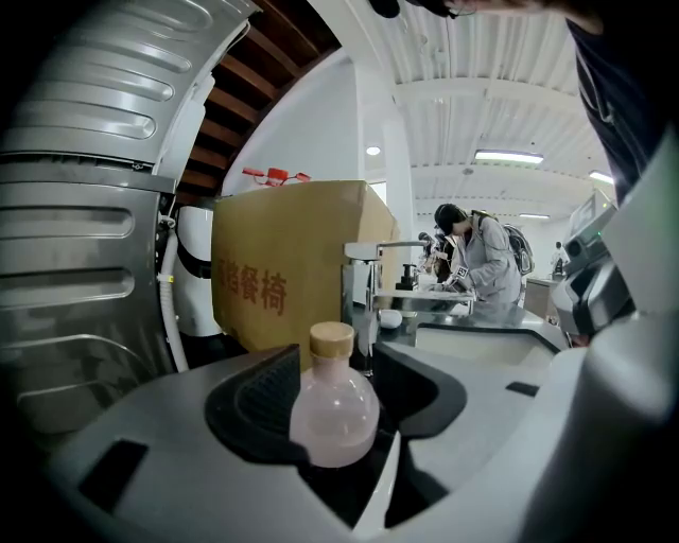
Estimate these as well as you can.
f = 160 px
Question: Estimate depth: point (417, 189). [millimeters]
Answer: Looks like 3697mm.

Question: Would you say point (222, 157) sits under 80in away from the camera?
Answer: Yep

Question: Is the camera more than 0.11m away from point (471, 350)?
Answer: Yep

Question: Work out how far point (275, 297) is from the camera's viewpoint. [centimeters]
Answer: Approximately 31.8cm.

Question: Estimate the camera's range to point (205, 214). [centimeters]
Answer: It's roughly 68.6cm from the lens.

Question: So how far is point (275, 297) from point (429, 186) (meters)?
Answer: ~4.500m

